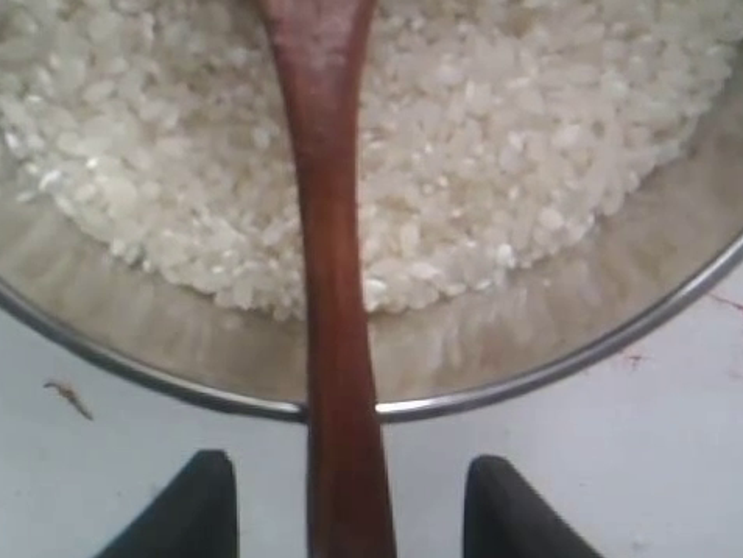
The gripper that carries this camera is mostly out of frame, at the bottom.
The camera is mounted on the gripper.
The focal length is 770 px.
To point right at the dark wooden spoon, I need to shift 0 cm to the left and 7 cm up.
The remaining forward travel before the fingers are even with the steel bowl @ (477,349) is 2 cm.
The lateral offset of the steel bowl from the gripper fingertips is 2 cm to the right.
